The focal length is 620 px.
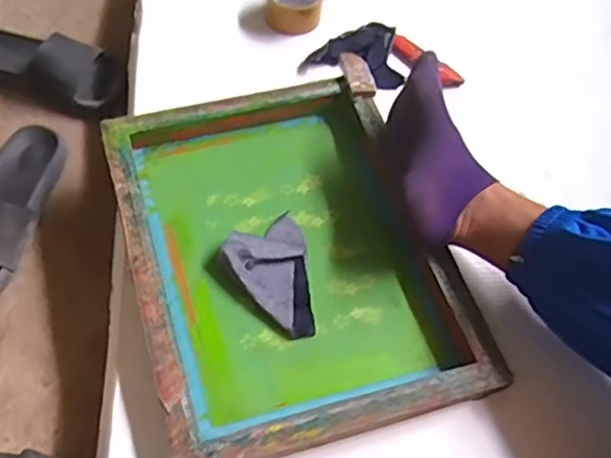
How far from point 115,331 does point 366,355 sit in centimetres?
28.1

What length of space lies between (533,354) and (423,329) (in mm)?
117

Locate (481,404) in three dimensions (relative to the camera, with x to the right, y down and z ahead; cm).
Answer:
(18.3, 18.4, 64.9)

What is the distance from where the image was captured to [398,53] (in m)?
0.918

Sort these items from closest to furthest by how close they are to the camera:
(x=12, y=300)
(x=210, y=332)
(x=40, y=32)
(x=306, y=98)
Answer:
(x=210, y=332) < (x=12, y=300) < (x=306, y=98) < (x=40, y=32)

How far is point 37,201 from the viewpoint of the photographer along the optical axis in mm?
831

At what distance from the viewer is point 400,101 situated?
0.775 meters

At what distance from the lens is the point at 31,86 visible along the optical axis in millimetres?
917

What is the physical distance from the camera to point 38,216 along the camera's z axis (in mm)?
824

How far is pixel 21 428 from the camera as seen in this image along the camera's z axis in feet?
2.241

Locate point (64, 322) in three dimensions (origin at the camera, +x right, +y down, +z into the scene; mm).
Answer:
(-301, 116, 753)

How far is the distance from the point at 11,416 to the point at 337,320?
0.395 m

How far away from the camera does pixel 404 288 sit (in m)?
0.726

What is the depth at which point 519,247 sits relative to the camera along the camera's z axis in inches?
26.46

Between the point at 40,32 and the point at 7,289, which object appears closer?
the point at 7,289

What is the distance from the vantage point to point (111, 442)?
620 mm

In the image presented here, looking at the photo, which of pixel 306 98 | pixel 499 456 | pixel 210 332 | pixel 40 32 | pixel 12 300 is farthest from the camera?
pixel 40 32

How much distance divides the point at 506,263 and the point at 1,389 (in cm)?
59.8

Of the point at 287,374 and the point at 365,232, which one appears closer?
the point at 287,374

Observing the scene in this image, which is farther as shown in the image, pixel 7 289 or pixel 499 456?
pixel 7 289

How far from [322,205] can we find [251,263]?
12.9 centimetres

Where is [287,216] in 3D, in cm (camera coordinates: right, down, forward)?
(-2.2, -1.5, 76.6)

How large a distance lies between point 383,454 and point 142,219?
37.4 centimetres
